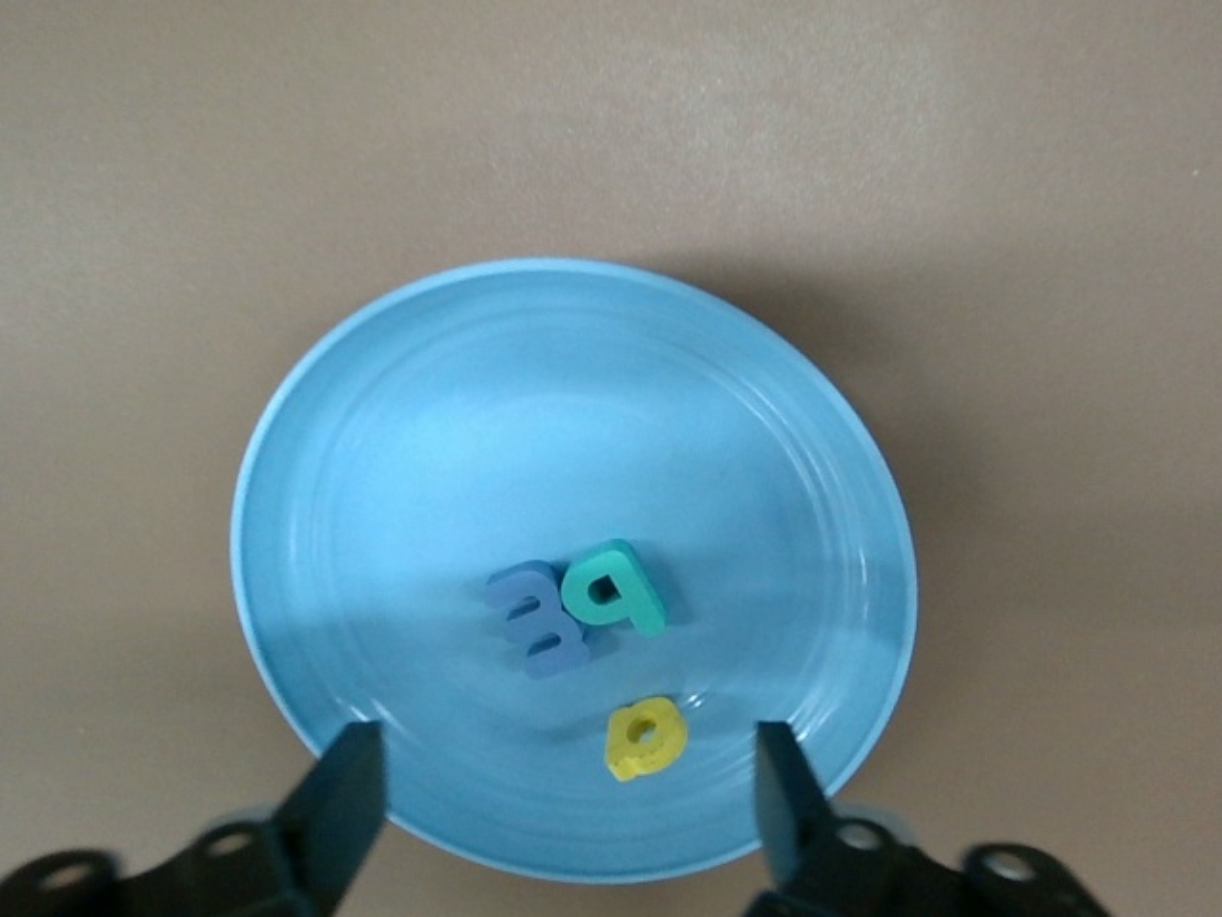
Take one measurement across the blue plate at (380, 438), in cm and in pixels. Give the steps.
Actual size ≈ 19.5 cm
Opposite edges: (316, 345), (835, 793)
Size in the image = √((835 - 316)² + (793 - 345)²) = 686 px
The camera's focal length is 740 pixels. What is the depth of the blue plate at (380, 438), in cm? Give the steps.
Depth = focal length × actual size / size in the image = 740 × 19.5 / 686 = 21.0 cm
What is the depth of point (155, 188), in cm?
21.0
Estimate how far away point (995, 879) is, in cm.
9.7
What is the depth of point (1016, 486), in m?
0.208
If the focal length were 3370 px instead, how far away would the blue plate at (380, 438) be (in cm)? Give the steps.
Depth = focal length × actual size / size in the image = 3370 × 19.5 / 686 = 95.8 cm
